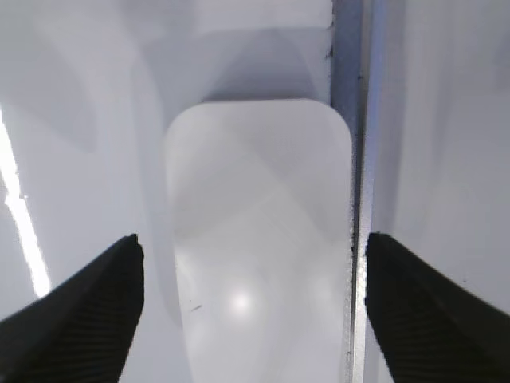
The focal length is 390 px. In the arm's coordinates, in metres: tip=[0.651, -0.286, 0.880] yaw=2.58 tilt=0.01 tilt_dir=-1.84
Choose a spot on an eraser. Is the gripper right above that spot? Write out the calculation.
Eraser: at (256, 159)
Where the gripper would land: (252, 216)
Offset right in the picture ~ 0.001 m
Offset up in the picture ~ 0.023 m
Picture right, in the arm's axes = (cos(yaw), sin(yaw)) = (cos(2.58), sin(2.58)) = (-0.846, 0.533)
Picture up, in the arm's axes = (-sin(yaw), cos(yaw)) = (-0.533, -0.846)
Move = offset right * picture right + offset up * picture up = 0.001 * (-0.846, 0.533) + 0.023 * (-0.533, -0.846) = (-0.013, -0.019) m
New position = tip + move = (0.651, -0.286) + (-0.013, -0.019) = (0.638, -0.305) m
Length of the move = sqrt((-0.013)**2 + (-0.019)**2) = 0.023 m
Lined up (within 0.02 m)? 0.023 >= 0.02, so no
